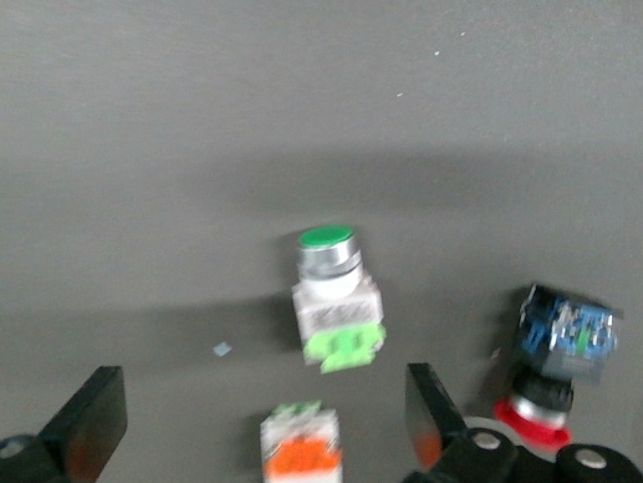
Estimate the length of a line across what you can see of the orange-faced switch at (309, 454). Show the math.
Physical span ~ 4.1 cm
Endpoints: (261, 458), (341, 453)
Apparent span = sqrt((341 - 261)**2 + (458 - 453)**2) = 80 px
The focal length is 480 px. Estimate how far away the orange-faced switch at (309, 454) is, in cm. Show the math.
Depth = focal length * physical span / apparent span = 480 * 4.1 / 80 = 24.6 cm
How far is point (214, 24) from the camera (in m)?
0.211
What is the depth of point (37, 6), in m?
0.203
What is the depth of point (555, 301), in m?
0.238
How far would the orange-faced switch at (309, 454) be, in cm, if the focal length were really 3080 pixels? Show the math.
Depth = focal length * physical span / apparent span = 3080 * 4.1 / 80 = 157.8 cm
